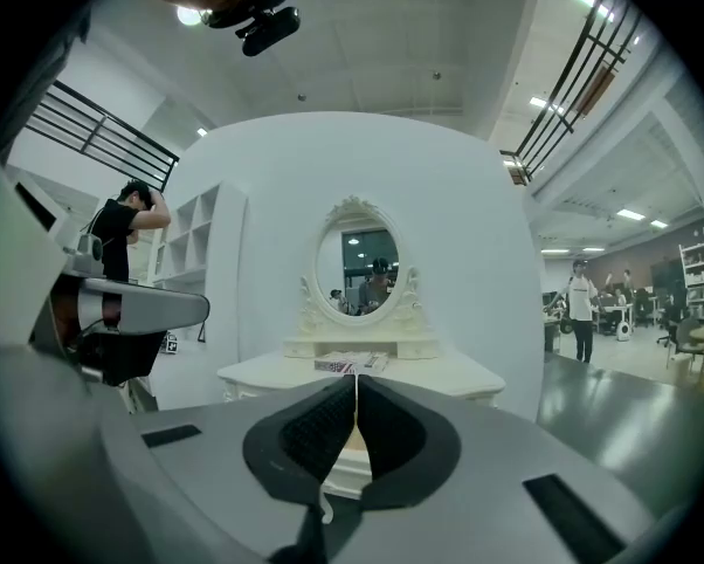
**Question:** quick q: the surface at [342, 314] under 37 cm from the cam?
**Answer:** No.

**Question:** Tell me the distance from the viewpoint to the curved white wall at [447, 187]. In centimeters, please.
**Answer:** About 88.6 cm from the camera.

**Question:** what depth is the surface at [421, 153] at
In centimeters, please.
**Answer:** Looks like 94.8 cm.

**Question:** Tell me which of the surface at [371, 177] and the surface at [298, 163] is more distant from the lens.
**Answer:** The surface at [298, 163], by depth.

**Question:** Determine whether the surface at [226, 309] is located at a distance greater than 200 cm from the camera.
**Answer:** No.

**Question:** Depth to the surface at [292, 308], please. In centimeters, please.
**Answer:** Looks like 98.8 cm.

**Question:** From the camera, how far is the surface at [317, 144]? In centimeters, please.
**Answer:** That's 112.9 cm.

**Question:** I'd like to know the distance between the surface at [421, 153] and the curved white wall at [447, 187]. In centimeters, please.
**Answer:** They're about 29.9 cm apart.

